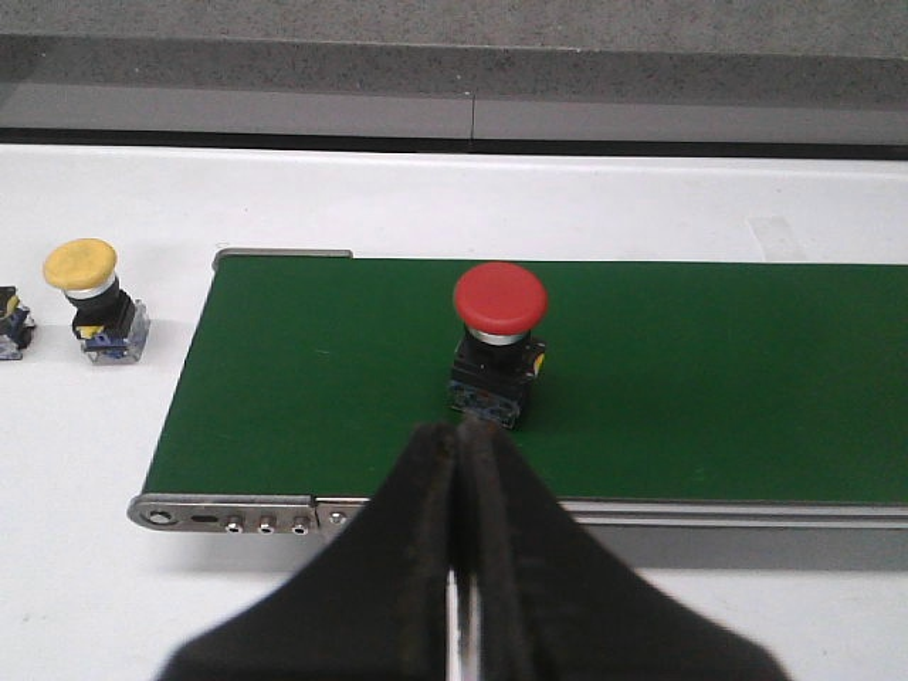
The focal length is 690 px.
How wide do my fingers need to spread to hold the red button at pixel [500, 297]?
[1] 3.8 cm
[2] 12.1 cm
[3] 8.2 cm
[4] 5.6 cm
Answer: [1]
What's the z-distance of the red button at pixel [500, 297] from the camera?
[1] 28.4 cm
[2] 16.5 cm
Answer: [1]
